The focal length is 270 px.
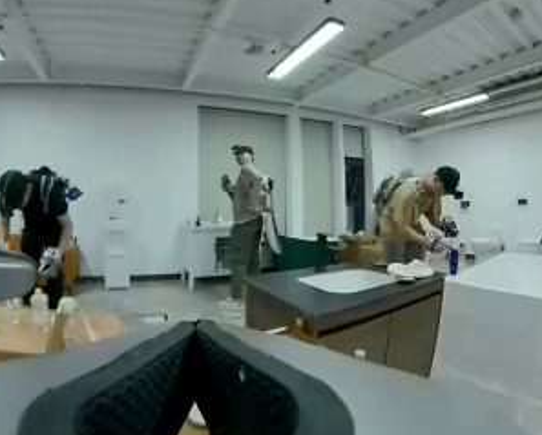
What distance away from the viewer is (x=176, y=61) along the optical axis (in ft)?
9.63

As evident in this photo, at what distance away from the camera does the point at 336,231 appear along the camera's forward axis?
5.03m

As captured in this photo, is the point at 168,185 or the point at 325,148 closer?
the point at 168,185

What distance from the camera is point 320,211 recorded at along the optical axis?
489.0cm

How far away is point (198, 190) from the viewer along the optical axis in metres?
3.65

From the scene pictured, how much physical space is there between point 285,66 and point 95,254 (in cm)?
319.1

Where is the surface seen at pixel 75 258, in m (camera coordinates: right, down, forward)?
(-2.305, 0.553, 2.776)

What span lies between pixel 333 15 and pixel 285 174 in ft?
8.28

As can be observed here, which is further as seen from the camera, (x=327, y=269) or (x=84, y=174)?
(x=84, y=174)

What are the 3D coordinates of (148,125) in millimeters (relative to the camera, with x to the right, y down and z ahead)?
(-1586, -1231, 3280)

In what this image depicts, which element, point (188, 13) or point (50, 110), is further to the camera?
point (50, 110)

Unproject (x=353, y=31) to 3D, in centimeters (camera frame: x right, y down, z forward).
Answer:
(95.6, -189.9, 260.6)

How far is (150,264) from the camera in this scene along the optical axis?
3.37m

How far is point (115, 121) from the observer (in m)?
3.06

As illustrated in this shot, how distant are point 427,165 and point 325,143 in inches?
89.30

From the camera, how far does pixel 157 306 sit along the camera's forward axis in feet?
8.42

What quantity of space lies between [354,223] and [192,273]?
3.27 metres

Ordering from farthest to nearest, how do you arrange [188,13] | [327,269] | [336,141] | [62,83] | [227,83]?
[336,141]
[227,83]
[62,83]
[188,13]
[327,269]

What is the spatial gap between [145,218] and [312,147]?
119.26 inches

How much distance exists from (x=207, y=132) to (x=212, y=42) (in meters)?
1.55

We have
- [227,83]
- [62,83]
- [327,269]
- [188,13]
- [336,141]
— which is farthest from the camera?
[336,141]

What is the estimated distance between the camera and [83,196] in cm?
290.9

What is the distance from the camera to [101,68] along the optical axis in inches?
108.80
